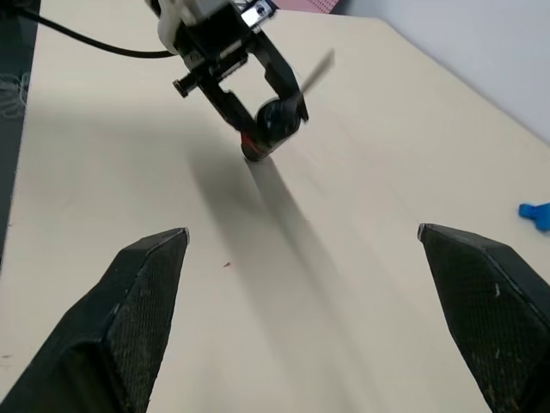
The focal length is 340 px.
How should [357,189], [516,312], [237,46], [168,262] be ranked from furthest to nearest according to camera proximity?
1. [357,189]
2. [237,46]
3. [168,262]
4. [516,312]

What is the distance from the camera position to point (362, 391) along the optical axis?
0.816ft

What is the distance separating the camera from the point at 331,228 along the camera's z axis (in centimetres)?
35.7

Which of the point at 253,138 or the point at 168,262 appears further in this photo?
the point at 253,138

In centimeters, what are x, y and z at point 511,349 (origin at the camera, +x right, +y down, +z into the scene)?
(4.6, 2.7, 6.4)

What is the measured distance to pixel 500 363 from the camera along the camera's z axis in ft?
0.220

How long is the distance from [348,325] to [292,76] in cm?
20.6

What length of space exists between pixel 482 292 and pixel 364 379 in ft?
0.707

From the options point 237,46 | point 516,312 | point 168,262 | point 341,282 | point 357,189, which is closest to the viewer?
point 516,312

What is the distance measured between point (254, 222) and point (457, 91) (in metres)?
0.643

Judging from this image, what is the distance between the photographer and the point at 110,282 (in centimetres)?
6.7

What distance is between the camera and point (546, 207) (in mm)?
433

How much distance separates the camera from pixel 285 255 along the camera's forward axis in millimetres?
321

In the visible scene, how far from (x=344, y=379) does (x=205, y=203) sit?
0.654ft

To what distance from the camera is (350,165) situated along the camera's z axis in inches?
17.37

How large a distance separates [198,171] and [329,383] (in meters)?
0.238

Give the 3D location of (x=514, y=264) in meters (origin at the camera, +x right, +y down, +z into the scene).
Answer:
(0.051, 0.012, 0.070)

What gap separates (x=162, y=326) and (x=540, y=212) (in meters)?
0.518

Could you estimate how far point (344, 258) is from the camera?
0.334m

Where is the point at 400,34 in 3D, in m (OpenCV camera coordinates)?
(0.338, -0.447, 0.871)

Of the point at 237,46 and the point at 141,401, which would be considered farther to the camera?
the point at 237,46

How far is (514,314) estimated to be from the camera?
0.064 metres

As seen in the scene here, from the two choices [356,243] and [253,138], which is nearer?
[253,138]
